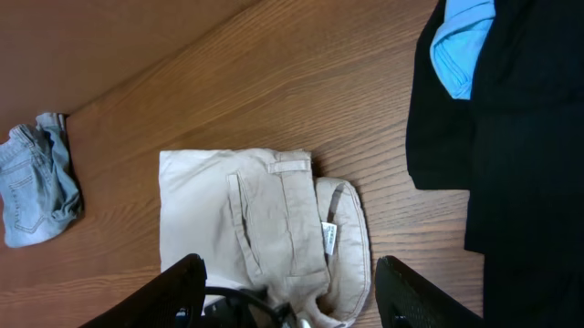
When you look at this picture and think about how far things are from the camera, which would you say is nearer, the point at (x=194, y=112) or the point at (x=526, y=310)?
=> The point at (x=526, y=310), it seems.
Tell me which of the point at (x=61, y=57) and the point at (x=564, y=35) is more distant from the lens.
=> That's the point at (x=61, y=57).
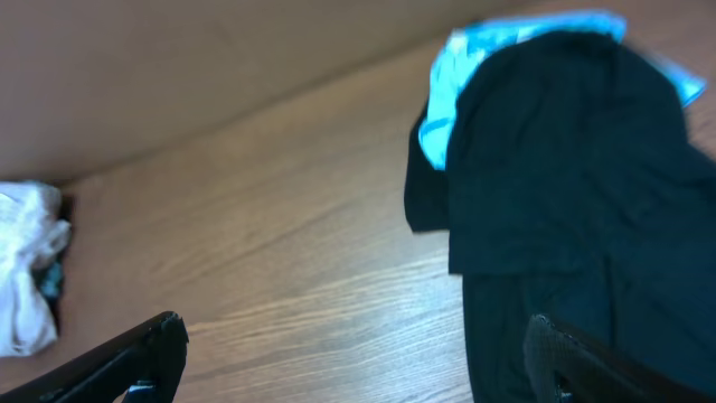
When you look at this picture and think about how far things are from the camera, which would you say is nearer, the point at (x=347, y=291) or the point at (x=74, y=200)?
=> The point at (x=347, y=291), it seems.
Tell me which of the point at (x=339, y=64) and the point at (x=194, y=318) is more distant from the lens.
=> That's the point at (x=339, y=64).
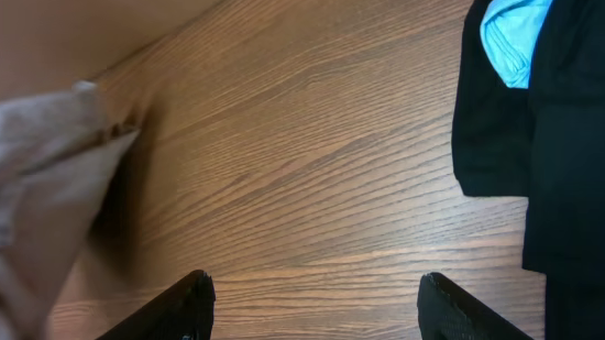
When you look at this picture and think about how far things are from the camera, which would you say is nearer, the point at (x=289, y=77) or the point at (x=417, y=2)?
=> The point at (x=417, y=2), it seems.
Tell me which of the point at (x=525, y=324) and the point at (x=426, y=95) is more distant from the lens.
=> That's the point at (x=426, y=95).
